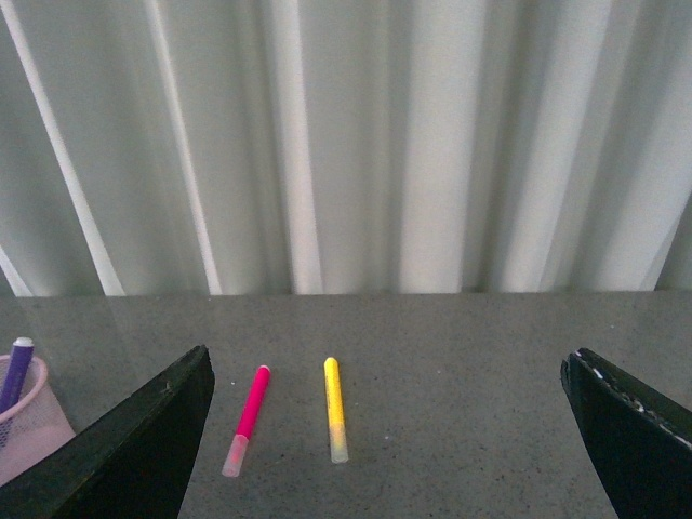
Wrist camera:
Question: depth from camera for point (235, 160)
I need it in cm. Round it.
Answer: 57 centimeters.

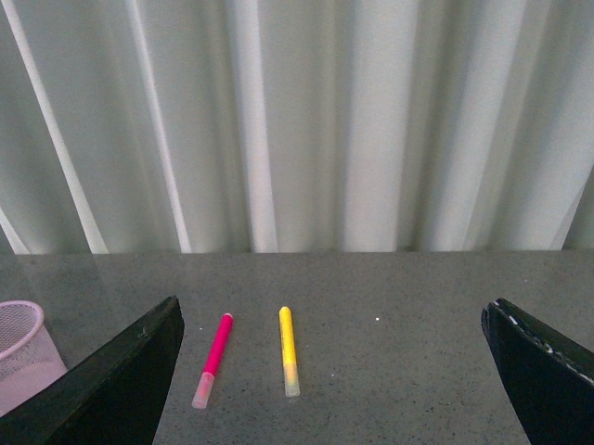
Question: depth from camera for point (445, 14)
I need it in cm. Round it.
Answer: 50 centimeters.

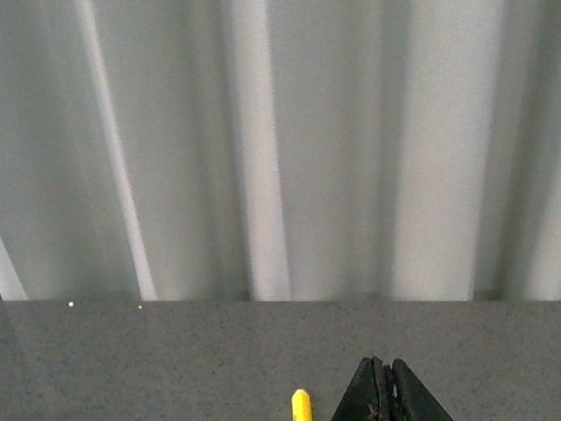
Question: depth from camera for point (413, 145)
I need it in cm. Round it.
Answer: 53 centimeters.

